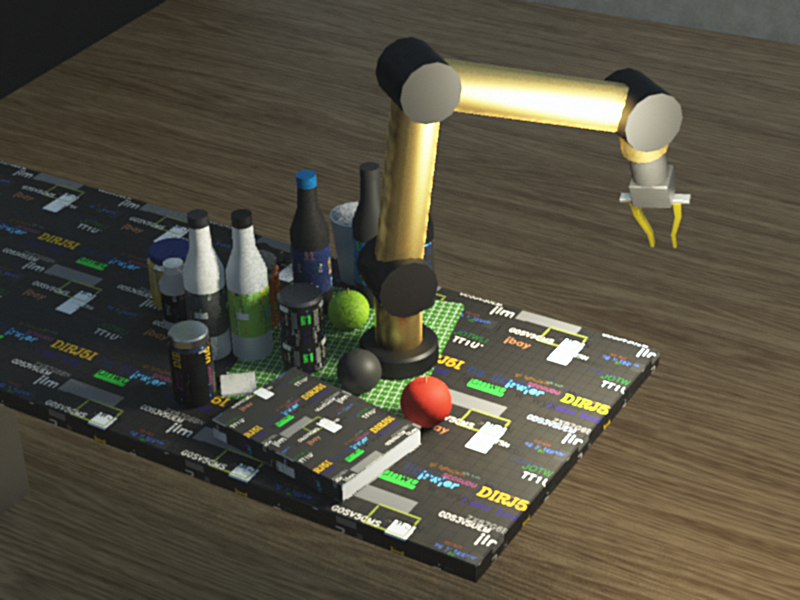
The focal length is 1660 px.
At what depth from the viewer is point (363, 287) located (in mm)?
2560

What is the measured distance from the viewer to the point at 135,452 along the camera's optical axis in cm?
231.0

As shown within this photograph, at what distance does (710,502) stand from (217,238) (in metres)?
1.264

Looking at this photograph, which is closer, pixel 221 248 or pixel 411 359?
pixel 411 359

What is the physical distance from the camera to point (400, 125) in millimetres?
2235

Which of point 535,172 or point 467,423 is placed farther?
point 535,172

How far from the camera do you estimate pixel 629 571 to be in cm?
325.6

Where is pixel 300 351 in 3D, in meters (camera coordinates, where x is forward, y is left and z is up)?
(2.396, 0.144, -0.074)

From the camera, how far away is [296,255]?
251.0 centimetres

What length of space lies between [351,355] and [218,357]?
0.231 metres

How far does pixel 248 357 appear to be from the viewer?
2456 millimetres

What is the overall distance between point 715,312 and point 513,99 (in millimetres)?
1944

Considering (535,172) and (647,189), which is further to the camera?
(535,172)

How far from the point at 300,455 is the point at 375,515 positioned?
0.457ft

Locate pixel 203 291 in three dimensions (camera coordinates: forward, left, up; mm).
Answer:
(2399, 284, 12)

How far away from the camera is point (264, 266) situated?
2.405 metres

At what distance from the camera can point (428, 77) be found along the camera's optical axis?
218.2 centimetres

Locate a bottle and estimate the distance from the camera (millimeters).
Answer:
(248, 293), 2398 millimeters
